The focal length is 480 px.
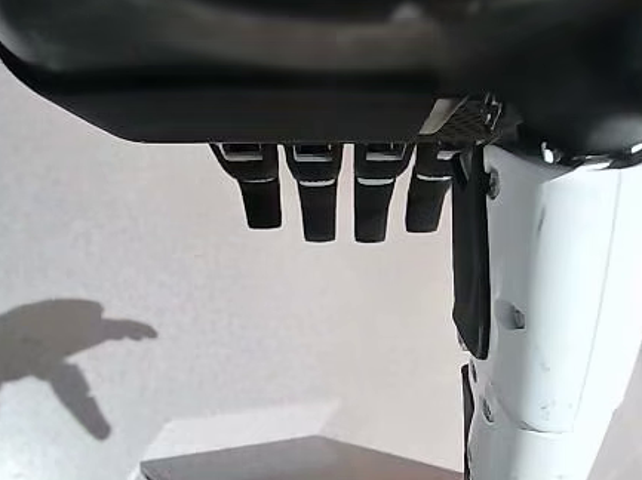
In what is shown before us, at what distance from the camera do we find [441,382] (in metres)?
0.915

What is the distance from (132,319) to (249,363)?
0.576ft

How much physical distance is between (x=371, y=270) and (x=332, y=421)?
0.961ft

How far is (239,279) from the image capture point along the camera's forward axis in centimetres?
75.2

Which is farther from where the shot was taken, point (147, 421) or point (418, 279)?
point (418, 279)

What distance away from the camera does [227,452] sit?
62.5 centimetres

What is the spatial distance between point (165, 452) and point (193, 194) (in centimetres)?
37.2

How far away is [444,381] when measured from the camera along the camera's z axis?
921mm

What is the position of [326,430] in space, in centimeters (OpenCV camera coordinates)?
(0.9, 30.2, 74.2)

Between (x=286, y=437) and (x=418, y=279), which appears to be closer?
(x=286, y=437)

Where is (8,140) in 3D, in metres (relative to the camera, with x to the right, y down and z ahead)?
(-0.394, -0.124, 0.642)

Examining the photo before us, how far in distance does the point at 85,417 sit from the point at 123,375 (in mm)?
62

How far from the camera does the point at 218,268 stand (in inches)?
29.16

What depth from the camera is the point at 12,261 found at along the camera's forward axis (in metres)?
0.594

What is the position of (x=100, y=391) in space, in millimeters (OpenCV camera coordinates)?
(-268, 186, 592)

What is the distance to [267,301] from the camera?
765 mm

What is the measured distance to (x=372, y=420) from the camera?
79.8 cm

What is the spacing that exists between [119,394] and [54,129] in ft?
1.195

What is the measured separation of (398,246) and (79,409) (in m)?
0.625

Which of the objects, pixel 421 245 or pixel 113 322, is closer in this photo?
pixel 113 322

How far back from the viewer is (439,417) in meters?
0.885
